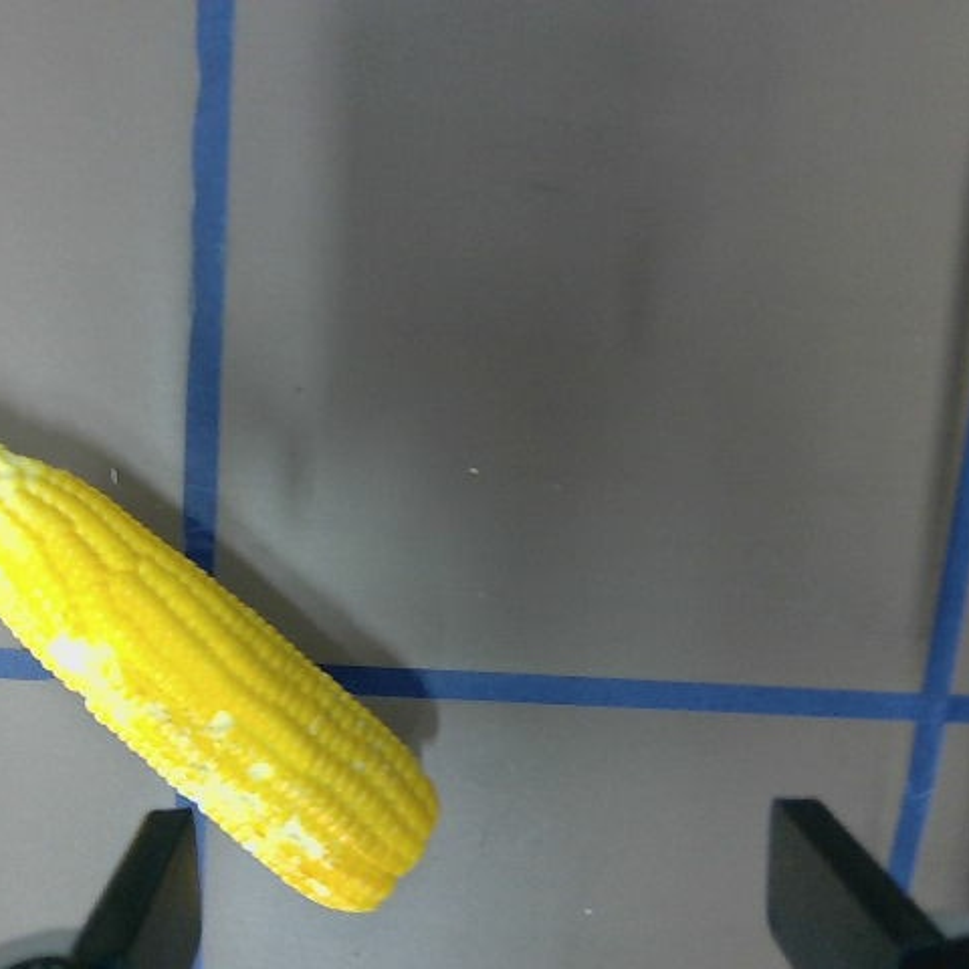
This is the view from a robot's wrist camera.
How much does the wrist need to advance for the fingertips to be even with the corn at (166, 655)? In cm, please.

Approximately 9.0 cm.

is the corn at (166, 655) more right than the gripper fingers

No.

